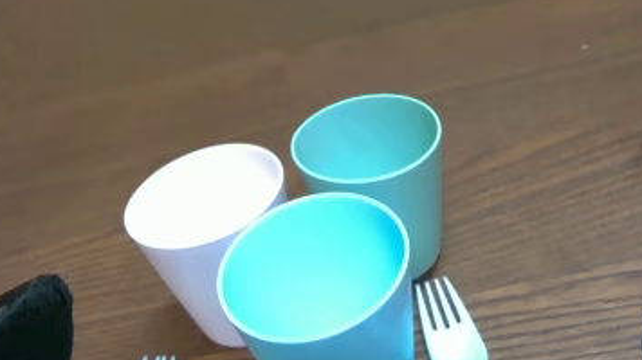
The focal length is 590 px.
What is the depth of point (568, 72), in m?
0.47
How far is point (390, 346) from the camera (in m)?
0.22
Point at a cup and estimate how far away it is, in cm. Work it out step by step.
Position in the image: (204, 197)
Opposite edges: (177, 298), (223, 144)
Size in the image = sqrt((223 - 177)^2 + (298 - 144)^2) = 161 px
Actual size ≈ 7.7 cm
Distance from the camera = focal length * actual size / size in the image = 590 * 7.7 / 161 = 28.2 cm
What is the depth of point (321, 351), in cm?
19.6
